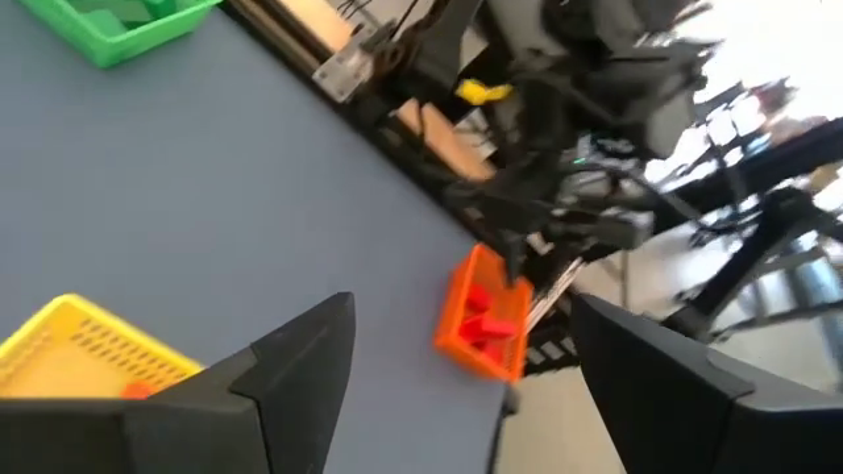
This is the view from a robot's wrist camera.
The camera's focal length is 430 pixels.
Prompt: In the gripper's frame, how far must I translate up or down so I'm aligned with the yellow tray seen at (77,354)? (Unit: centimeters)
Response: Shift 12.7 cm down.

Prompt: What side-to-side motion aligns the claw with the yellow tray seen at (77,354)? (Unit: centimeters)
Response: Probably 26.3 cm to the left.

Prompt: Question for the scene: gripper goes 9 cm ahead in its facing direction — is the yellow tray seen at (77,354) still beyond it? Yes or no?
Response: Yes.

